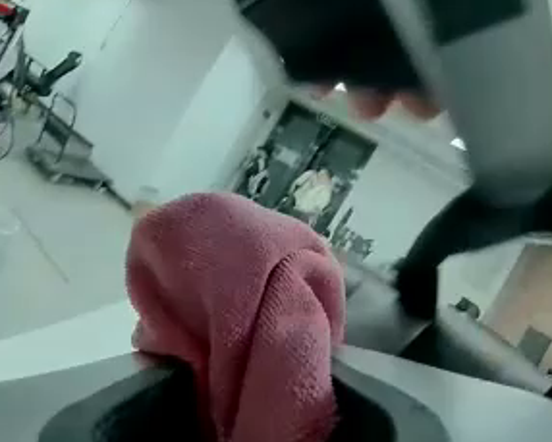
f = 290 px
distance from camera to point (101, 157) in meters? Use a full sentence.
The distance from the camera to point (101, 157) comes out to 3.26m.
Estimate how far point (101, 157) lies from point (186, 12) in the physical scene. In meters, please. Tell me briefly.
The estimated distance from point (101, 157) to point (186, 12) is 2.15m.
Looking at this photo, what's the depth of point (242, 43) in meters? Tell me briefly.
Point (242, 43) appears at a camera distance of 3.17m.
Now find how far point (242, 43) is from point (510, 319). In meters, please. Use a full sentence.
The actual distance between point (510, 319) and point (242, 43) is close to 5.25m.
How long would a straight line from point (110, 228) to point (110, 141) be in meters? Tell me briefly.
The estimated distance from point (110, 141) to point (110, 228) is 1.36m.
